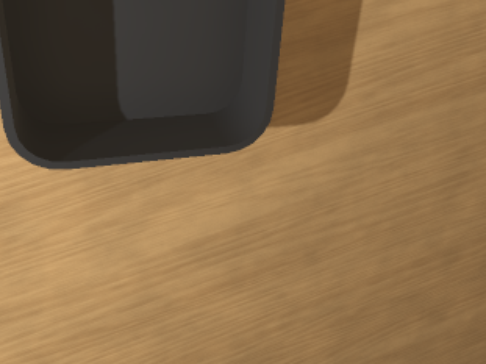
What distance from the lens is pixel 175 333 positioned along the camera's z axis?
61.5cm

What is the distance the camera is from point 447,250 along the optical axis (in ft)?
2.27

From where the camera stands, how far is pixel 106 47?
42.1cm

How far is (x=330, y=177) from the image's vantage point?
22.24 inches

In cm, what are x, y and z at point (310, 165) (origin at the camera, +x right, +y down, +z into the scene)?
(6.7, -1.7, 54.8)

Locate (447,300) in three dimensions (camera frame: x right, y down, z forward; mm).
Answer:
(277, 160, 749)

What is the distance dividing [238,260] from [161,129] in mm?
195

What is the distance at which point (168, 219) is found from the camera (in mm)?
529

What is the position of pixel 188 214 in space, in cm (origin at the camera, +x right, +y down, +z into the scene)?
(-5.2, 3.1, 53.4)

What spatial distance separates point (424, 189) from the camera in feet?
2.03

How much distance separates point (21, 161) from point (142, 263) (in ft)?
0.52

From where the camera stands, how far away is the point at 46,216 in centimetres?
48.6

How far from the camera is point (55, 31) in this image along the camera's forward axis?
0.40 meters

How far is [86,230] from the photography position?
1.664 ft
